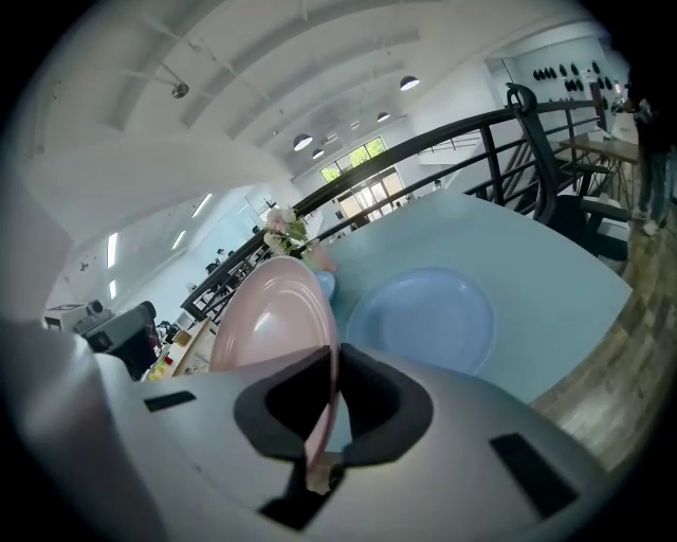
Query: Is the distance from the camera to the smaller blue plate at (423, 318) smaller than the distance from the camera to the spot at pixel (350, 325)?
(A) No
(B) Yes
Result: B
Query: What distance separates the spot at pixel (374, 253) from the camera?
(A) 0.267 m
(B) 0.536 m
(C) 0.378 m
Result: B
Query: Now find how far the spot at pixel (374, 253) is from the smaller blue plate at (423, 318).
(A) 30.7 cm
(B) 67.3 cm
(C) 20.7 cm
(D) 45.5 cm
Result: A
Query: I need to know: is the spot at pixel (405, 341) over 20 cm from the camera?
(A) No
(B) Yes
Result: B
